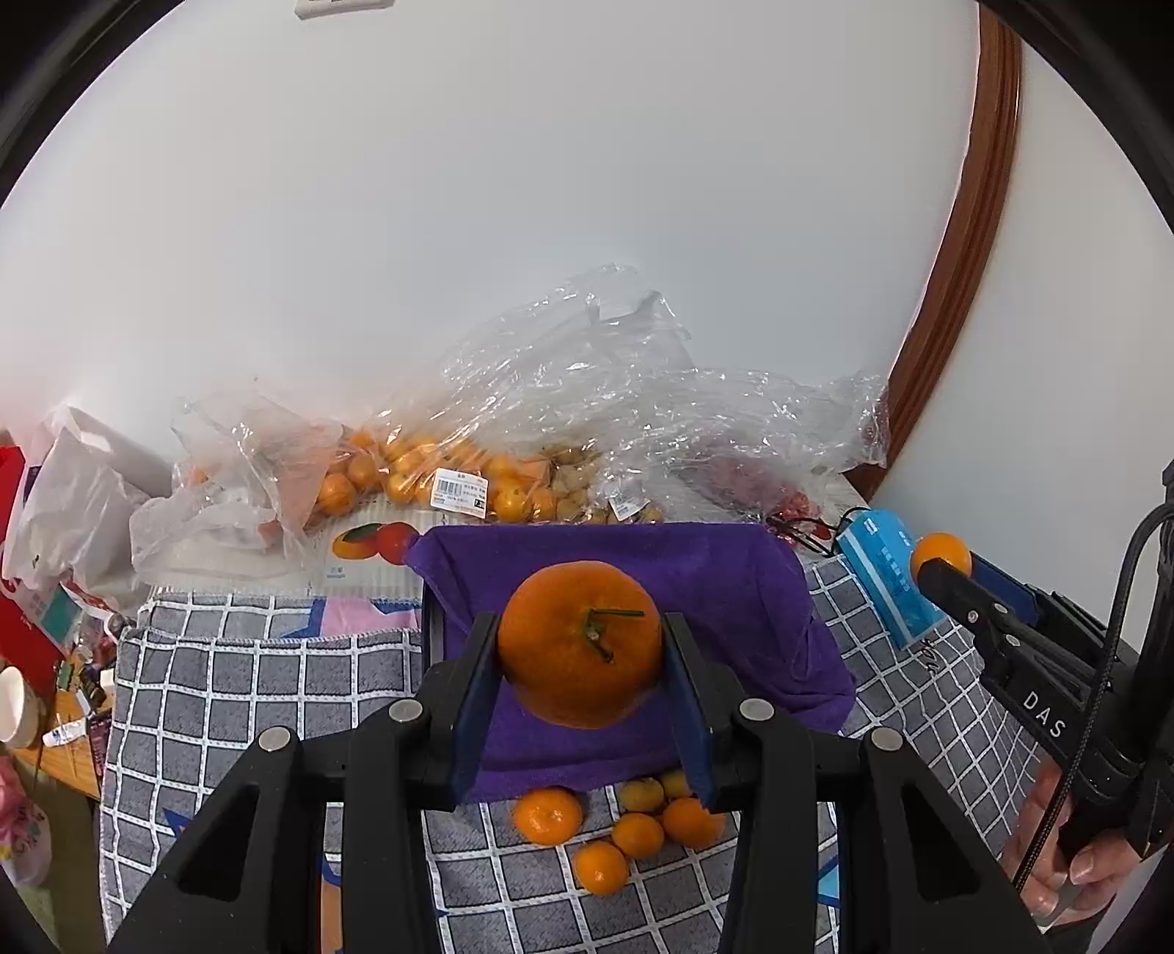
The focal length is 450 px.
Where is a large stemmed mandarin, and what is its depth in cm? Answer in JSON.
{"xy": [580, 643], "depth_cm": 9.4}
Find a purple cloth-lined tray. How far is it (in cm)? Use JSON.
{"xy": [734, 580], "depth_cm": 41.0}
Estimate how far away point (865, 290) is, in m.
0.459
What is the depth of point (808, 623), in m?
0.357
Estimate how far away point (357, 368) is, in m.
0.400
